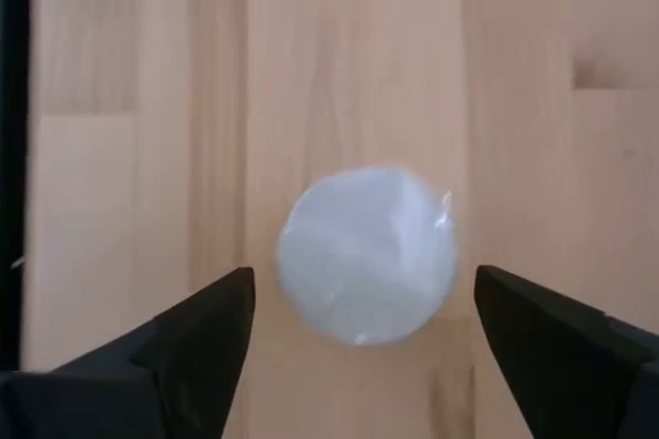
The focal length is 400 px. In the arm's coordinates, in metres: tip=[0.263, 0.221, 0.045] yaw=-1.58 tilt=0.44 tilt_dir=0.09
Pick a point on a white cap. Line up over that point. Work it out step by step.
White cap: pixel (369, 255)
Where the gripper would land: (370, 284)
Gap right in the picture ≈ -0.001 m
Gap up in the picture ≈ 0.008 m
Picture right, in the arm's axes = (cos(yaw), sin(yaw)) = (cos(-1.58), sin(-1.58)) = (-0.009, -1.000)
Picture up, in the arm's axes = (-sin(yaw), cos(yaw)) = (1.000, -0.009)
Move = gap right × picture right + gap up × picture up = -0.001 × (-0.009, -1.000) + 0.008 × (1.000, -0.009) = (0.008, 0.001) m
Goal = tip + move = (0.263, 0.221) + (0.008, 0.001) = (0.271, 0.222) m
Length of the move = √(0.008² + 0.001²) = 0.008 m
Lined up before the move (within 0.02 m)? 0.008 < 0.02, so yes
